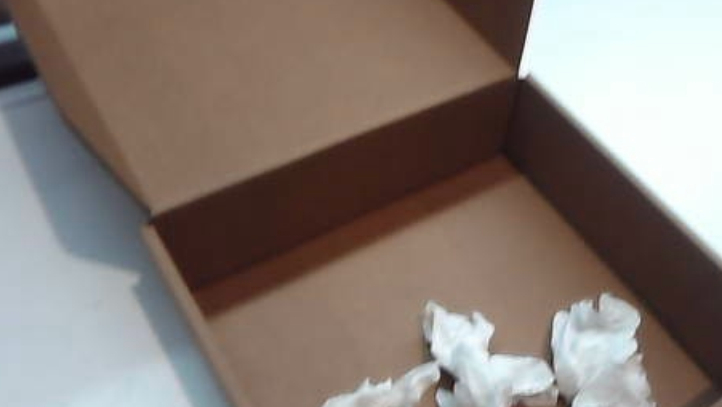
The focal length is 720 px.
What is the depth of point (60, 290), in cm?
33.7
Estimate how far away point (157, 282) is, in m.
0.346
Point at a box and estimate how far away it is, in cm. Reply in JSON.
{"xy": [269, 16], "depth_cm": 38.1}
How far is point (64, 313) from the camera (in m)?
0.331
